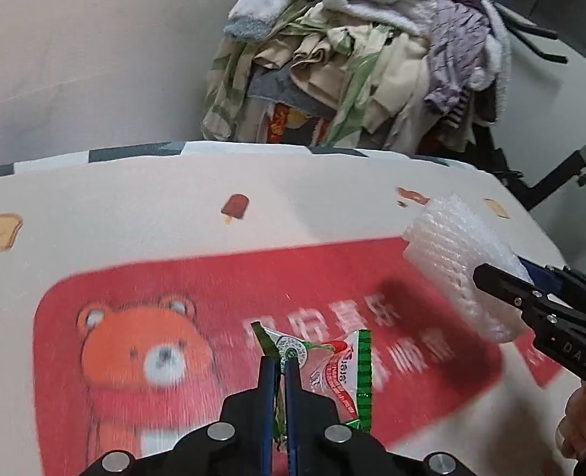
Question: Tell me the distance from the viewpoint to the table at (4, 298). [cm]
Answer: 17.6 cm

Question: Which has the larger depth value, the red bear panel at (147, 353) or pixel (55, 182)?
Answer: pixel (55, 182)

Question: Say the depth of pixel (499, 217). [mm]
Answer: 471 mm

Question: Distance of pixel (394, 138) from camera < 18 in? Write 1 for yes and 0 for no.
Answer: 0

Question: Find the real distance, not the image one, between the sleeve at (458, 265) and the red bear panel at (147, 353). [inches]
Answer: 8.3 in

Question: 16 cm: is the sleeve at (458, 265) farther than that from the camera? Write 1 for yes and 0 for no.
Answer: 1

